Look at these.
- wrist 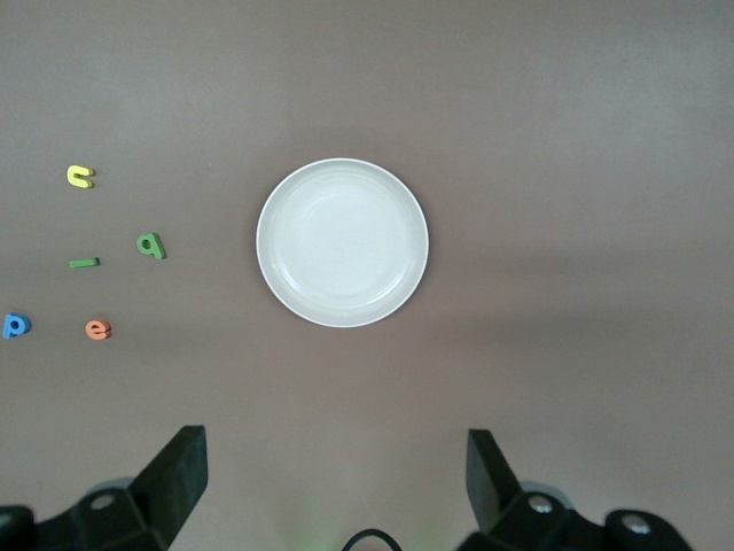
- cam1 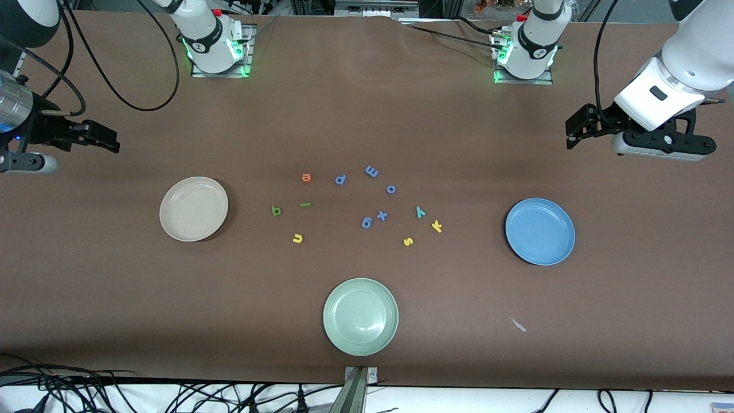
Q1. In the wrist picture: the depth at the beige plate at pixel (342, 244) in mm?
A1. around 534 millimetres

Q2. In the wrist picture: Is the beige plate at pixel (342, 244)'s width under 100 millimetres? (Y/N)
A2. N

